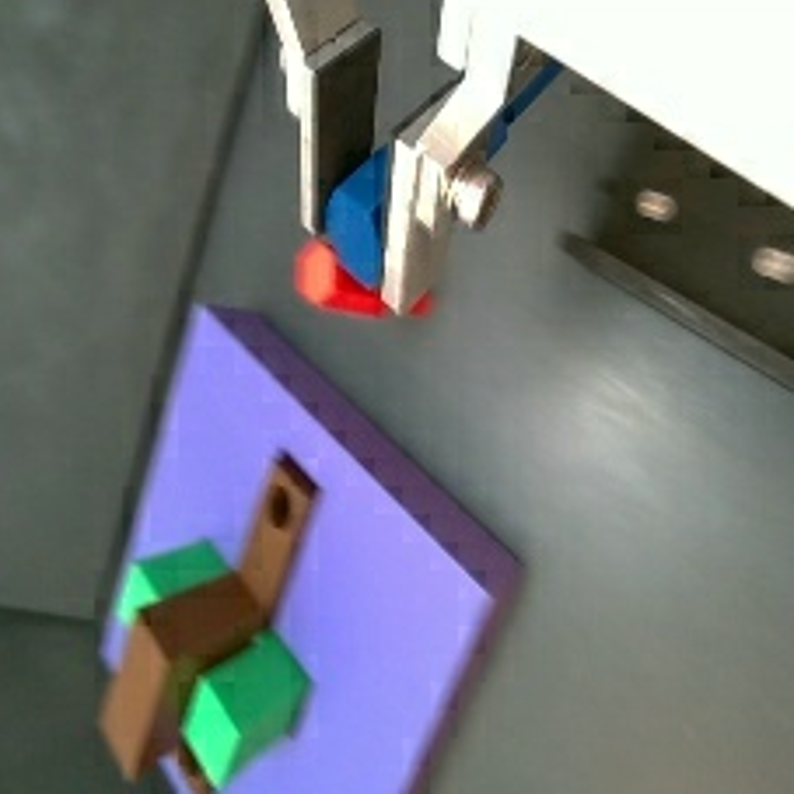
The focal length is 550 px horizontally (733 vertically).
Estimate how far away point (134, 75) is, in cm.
40.6
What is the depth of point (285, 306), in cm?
39.8
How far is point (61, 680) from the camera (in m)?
0.480
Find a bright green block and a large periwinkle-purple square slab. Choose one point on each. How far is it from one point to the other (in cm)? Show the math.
Bright green block: pixel (250, 701), depth ≈ 28.5 cm
Large periwinkle-purple square slab: pixel (393, 592), depth ≈ 28.1 cm
Difference across the image ≈ 8.7 cm
Depth difference = 28.5 − 28.1 = 0.4 cm
Distance = √(difference across the image² + depth difference²) = √(8.7² + 0.4²) = 8.7 cm
